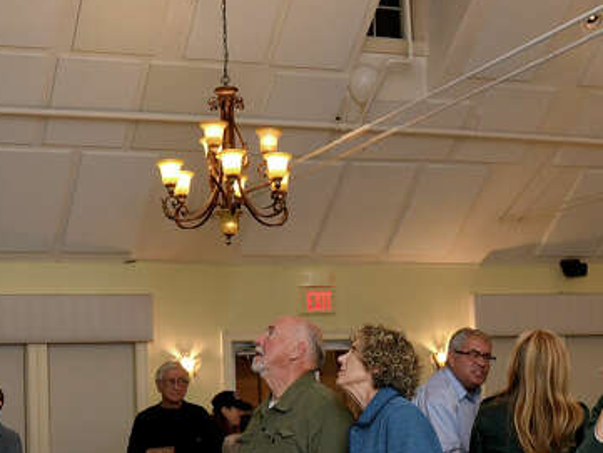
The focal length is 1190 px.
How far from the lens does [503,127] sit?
391 inches

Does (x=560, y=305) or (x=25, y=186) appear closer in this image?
(x=25, y=186)

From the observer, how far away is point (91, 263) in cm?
968

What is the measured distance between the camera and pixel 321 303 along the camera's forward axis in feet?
34.4

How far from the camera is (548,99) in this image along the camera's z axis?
32.5ft

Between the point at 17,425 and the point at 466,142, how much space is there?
4.35 meters

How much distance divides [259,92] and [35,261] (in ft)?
7.57

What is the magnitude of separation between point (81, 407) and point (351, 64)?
139 inches

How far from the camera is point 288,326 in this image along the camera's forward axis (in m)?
4.14

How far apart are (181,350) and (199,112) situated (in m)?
2.18

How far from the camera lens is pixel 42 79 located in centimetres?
832

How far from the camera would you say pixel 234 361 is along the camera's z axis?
10301mm

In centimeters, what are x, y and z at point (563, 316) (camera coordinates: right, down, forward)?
(245, 85, 1145)

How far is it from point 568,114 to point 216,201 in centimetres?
457

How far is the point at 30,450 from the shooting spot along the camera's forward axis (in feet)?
30.7

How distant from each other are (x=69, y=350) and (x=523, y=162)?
164 inches

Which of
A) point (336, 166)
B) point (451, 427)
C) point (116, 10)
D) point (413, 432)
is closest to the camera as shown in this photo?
point (413, 432)

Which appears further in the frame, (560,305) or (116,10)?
(560,305)

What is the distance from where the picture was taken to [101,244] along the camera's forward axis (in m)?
9.55

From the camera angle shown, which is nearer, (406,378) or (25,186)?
(406,378)

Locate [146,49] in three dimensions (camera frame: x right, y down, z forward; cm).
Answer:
(-111, -127, 844)

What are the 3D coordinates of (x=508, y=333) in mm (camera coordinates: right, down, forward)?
(1913, 996, 11301)

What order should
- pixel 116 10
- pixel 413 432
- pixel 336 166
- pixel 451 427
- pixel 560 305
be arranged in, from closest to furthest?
pixel 413 432 → pixel 451 427 → pixel 116 10 → pixel 336 166 → pixel 560 305
